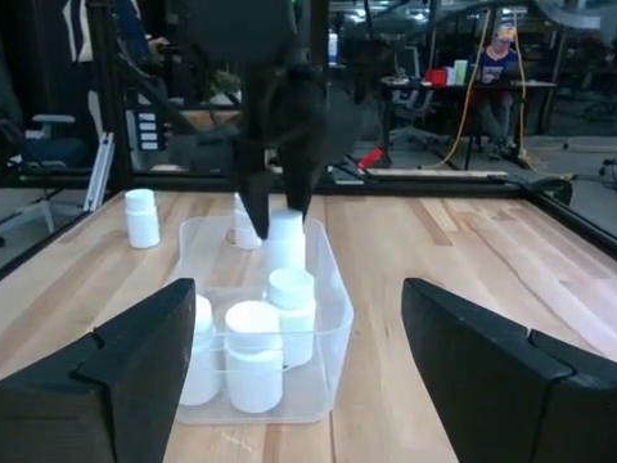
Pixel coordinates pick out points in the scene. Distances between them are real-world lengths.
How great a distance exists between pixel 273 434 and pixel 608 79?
4497mm

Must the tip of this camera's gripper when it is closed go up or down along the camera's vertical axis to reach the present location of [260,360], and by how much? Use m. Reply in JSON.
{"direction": "down", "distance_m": 0.061}

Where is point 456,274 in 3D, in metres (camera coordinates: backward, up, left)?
(-0.489, -0.049, -0.166)

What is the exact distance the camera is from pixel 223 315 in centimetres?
39.2

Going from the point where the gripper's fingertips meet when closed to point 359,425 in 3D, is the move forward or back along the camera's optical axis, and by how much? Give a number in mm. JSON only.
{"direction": "forward", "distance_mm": 175}

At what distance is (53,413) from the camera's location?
0.044 metres

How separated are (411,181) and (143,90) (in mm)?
503

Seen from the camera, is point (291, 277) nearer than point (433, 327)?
No

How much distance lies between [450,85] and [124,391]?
3.659 meters

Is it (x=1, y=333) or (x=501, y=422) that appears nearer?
(x=501, y=422)

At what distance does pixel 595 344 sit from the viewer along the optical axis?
382 mm

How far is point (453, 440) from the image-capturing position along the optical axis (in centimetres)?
8.8

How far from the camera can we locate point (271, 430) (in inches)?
10.88

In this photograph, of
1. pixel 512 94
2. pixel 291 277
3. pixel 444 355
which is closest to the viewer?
pixel 444 355

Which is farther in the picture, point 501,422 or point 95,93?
point 95,93

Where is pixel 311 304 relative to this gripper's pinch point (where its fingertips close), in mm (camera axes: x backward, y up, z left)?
(-206, -36, -1)

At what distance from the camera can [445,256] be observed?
53.0 centimetres

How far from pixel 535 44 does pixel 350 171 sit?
11.194 feet

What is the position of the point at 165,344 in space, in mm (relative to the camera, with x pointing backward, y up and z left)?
(-79, -22, 28)

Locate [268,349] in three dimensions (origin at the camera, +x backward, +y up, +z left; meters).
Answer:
(-0.253, -0.072, 0.025)

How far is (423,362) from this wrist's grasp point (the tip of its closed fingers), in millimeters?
30

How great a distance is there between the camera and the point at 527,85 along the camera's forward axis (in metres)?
3.408

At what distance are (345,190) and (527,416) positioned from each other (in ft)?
2.253

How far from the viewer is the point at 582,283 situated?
0.481 meters

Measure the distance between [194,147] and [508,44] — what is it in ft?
11.725

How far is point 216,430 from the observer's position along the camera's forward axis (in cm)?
27.3

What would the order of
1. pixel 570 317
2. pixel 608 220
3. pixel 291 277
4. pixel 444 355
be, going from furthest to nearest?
1. pixel 608 220
2. pixel 570 317
3. pixel 291 277
4. pixel 444 355
